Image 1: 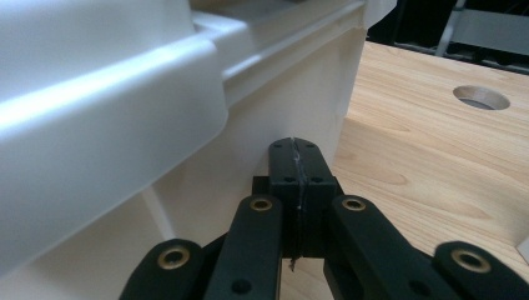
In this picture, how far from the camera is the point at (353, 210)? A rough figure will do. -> Close to 7 cm.
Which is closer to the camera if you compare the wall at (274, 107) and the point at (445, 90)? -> I'd say the wall at (274, 107).
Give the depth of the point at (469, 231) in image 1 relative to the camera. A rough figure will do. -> 17 cm from the camera.
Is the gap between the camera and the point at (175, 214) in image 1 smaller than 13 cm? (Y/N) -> Y.
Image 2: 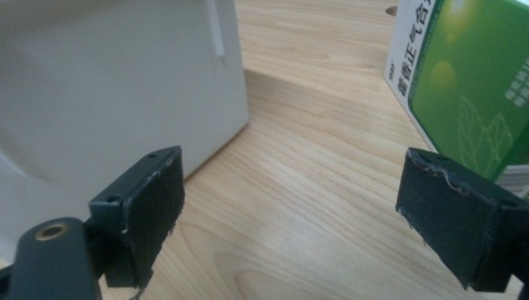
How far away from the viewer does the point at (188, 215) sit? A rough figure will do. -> Around 16 cm.
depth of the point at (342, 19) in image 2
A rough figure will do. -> About 36 cm.
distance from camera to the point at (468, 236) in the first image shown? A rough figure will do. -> Roughly 16 cm from the viewpoint.
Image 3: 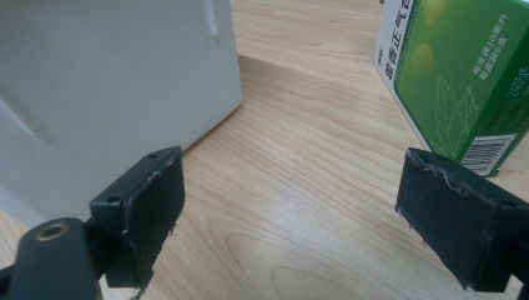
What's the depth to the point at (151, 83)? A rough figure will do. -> It's about 15 cm away.
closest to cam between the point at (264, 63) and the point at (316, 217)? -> The point at (316, 217).
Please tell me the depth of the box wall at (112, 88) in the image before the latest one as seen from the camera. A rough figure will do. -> Approximately 12 cm.
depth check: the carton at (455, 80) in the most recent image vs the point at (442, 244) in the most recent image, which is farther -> The carton at (455, 80) in the most recent image is more distant.
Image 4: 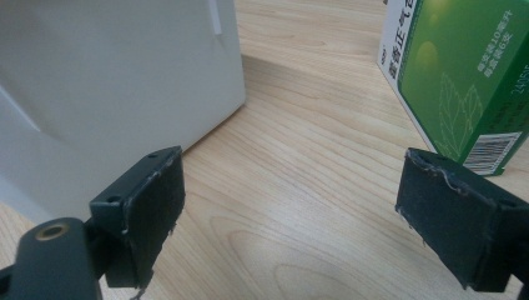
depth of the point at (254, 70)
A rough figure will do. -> 27 cm from the camera.
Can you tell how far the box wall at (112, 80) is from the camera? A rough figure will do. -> Estimated at 13 cm.
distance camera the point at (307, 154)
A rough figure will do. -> 18 cm.
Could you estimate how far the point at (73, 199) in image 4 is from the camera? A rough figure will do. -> Approximately 14 cm.
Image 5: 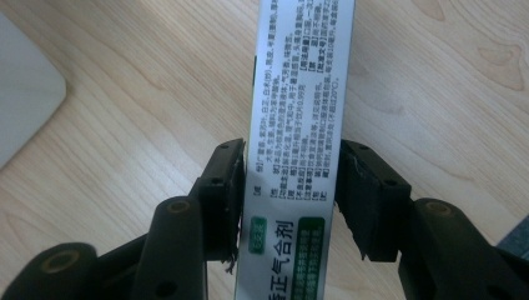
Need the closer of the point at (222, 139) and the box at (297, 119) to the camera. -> The box at (297, 119) is closer to the camera.
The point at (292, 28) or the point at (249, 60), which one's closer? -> The point at (292, 28).
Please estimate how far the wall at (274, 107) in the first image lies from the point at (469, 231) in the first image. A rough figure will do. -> Best guess: 15 cm.
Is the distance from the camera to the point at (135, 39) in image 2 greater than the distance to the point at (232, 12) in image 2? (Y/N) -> N.
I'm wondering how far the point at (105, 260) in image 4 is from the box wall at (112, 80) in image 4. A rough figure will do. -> Looks like 9 cm.
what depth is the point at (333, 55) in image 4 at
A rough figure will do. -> It's 28 cm away.
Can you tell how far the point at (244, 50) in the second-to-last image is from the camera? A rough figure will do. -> It's about 30 cm away.
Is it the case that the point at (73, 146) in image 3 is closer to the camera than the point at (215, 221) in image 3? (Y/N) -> Y.
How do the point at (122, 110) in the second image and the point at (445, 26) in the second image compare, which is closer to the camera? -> I'd say the point at (122, 110) in the second image.
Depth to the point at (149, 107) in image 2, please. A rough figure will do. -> About 13 cm from the camera.
